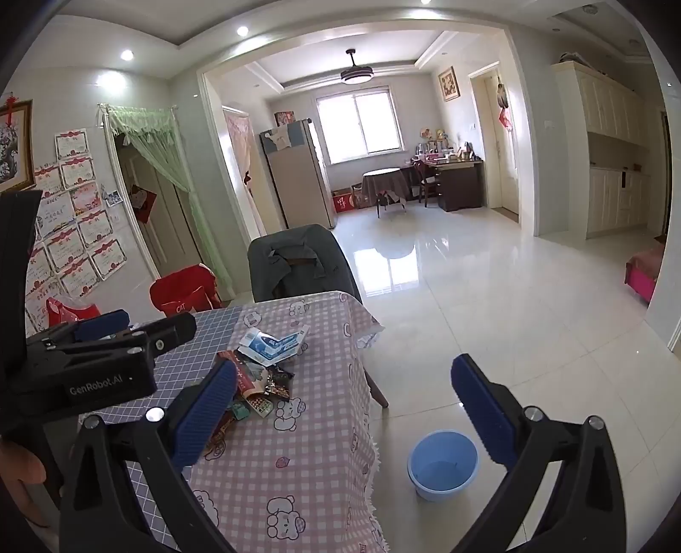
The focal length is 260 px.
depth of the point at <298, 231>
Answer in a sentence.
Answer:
The depth is 1.37 m.
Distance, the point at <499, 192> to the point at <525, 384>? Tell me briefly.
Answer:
~3.39 m
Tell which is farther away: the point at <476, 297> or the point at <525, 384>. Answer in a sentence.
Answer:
The point at <476, 297> is further away.
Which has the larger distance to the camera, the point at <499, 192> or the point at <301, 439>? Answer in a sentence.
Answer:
The point at <499, 192> lies farther out.
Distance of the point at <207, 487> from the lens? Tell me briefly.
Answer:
Roughly 0.32 m.
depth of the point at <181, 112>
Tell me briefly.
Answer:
Roughly 1.80 m.
